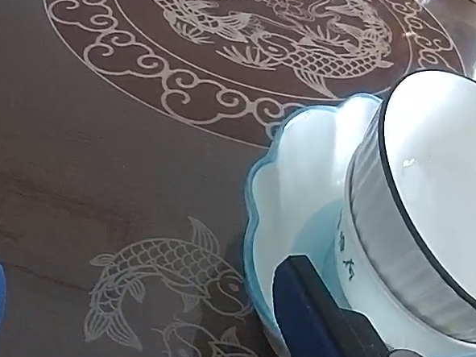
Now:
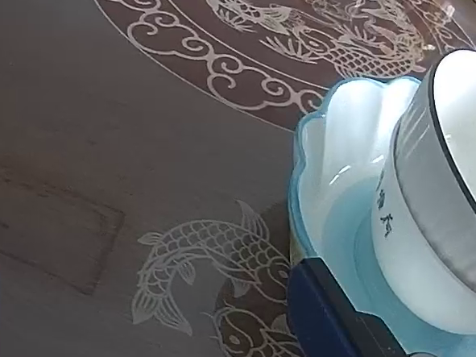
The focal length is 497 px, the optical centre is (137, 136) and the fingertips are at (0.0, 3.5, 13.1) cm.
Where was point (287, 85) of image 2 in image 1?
[243, 95]
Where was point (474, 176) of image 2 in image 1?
[433, 204]
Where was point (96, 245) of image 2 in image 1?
[53, 270]
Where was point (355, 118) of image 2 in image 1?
[309, 150]
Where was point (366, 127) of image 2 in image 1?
[323, 154]
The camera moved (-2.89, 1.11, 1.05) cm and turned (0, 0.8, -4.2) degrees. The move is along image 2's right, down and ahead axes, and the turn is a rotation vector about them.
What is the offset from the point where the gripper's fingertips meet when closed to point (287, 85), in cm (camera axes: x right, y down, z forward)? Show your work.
Same point in image 1: (243, 95)
Lens distortion: too large to triangulate
Estimated depth: about 29.8 cm
Right of the camera: about 9.4 cm
Down from the camera: about -3.1 cm
Offset = (right, down, depth) - fingertips = (9.4, -3.1, 29.8) - (0.0, 3.5, 13.1) = (9.4, -6.6, 16.7) cm
Between the fingers? no
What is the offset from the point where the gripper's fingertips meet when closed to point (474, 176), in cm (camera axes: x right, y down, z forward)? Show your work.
Same point in image 1: (433, 204)
Lens distortion: too large to triangulate
Estimated depth: about 17.7 cm
Right of the camera: about 14.5 cm
Down from the camera: about 1.7 cm
Offset = (right, down, depth) - fingertips = (14.5, 1.7, 17.7) - (0.0, 3.5, 13.1) = (14.5, -1.8, 4.6) cm
Between the fingers? no
